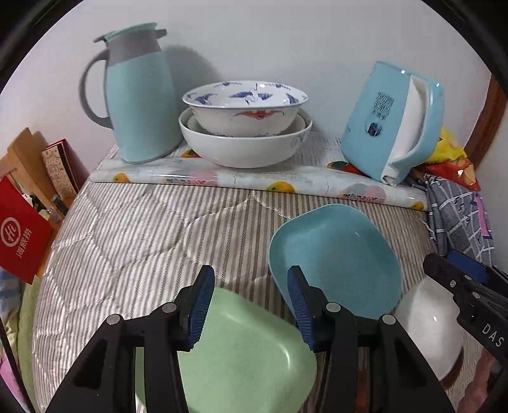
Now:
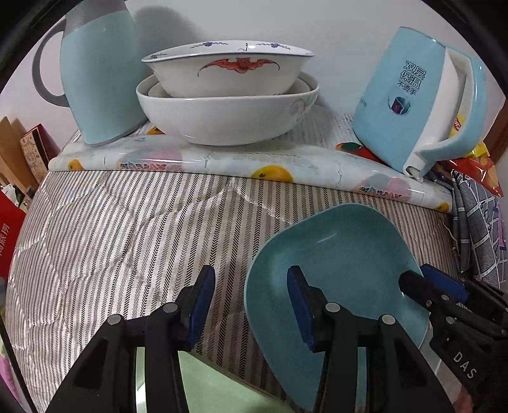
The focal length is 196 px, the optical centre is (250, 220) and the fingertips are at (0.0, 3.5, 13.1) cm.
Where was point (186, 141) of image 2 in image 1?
[216, 164]
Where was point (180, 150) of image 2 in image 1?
[215, 171]
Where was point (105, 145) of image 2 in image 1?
[146, 163]
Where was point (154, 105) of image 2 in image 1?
[195, 137]
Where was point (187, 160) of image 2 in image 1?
[221, 178]
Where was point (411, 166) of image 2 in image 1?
[386, 175]
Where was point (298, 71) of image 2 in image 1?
[298, 109]
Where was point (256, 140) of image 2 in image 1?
[268, 164]
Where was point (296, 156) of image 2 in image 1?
[296, 174]
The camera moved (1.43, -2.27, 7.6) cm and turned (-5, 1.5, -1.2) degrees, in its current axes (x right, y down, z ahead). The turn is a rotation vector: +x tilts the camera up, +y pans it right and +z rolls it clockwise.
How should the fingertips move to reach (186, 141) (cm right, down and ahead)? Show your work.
Match in image 1: (216, 164)
Lens distortion: too large to triangulate
Depth by eye ≈ 17.2 cm
Right of the camera ≈ -6.3 cm
Down from the camera ≈ -7.7 cm
From the fingertips = (right, down, depth) - fingertips = (-6.3, -7.7, 17.2) - (0.0, 3.5, 13.1) = (-6.3, -11.2, 4.1) cm
If I closed now, would that point be between the fingertips? no
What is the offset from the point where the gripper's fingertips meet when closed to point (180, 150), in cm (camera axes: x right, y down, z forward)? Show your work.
Match in image 1: (215, 171)
Lens distortion: too large to triangulate
Depth by eye ≈ 16.9 cm
Right of the camera ≈ -6.7 cm
Down from the camera ≈ -6.7 cm
From the fingertips = (right, down, depth) - fingertips = (-6.7, -6.7, 16.9) - (0.0, 3.5, 13.1) = (-6.7, -10.2, 3.8) cm
If I closed now, would that point be between the fingertips? no
